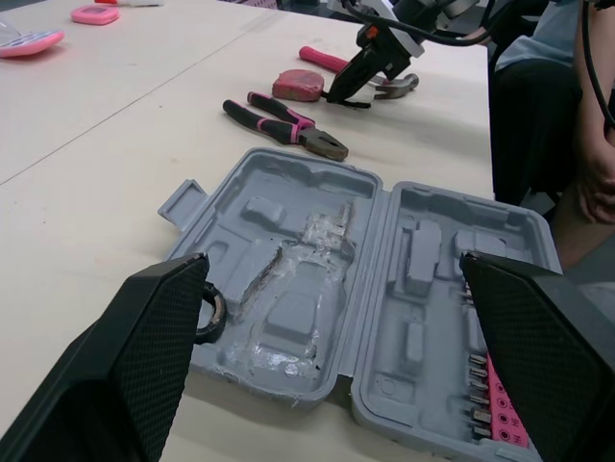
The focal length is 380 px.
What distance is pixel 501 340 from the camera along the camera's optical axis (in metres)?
0.083

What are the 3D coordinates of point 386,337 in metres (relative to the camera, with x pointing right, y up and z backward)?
(0.046, -0.059, -0.214)

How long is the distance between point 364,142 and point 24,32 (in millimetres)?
557

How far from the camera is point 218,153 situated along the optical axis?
361 mm

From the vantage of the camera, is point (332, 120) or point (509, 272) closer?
point (509, 272)

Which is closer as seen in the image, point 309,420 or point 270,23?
point 309,420

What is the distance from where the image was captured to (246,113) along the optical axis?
39.6 cm

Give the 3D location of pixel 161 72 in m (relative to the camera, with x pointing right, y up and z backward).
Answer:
(-0.190, 0.212, -0.491)

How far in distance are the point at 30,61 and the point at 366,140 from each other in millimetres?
455

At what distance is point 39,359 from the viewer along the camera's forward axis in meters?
0.205

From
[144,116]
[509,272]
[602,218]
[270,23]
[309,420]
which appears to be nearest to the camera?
[509,272]

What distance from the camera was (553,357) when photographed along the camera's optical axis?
0.212 ft

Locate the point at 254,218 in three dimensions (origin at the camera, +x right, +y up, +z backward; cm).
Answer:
(-3.8, 1.1, -27.5)

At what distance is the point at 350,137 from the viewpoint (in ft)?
1.313

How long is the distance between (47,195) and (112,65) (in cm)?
28.0

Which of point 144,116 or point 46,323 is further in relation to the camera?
point 144,116

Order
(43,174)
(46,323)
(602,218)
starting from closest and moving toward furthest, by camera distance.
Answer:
(46,323)
(43,174)
(602,218)

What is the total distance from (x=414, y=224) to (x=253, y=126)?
0.205m

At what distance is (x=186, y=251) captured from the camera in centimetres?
24.5

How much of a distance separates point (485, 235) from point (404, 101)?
0.268 metres

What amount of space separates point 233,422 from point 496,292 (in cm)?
15.0

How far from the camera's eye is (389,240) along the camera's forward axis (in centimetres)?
26.0

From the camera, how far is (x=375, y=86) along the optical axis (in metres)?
0.502
